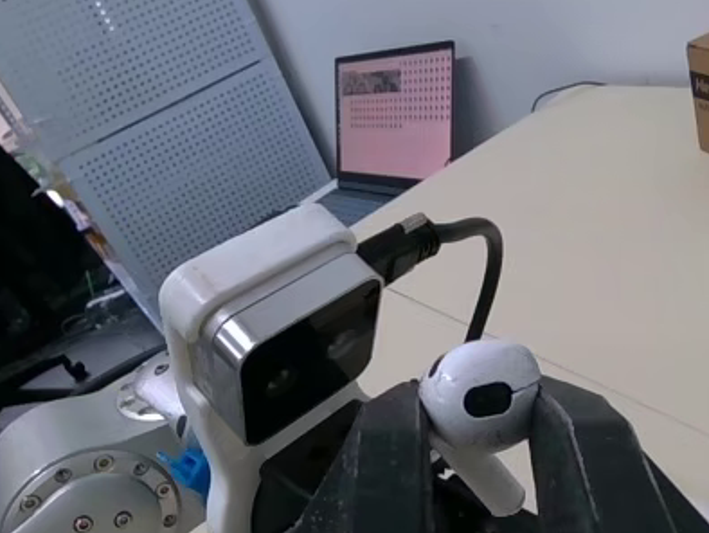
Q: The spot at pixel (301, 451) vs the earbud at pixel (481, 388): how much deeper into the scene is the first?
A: About 9.8 centimeters
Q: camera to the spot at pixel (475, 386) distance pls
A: About 9.2 centimeters
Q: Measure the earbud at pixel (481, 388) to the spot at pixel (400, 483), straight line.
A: About 2.6 centimeters
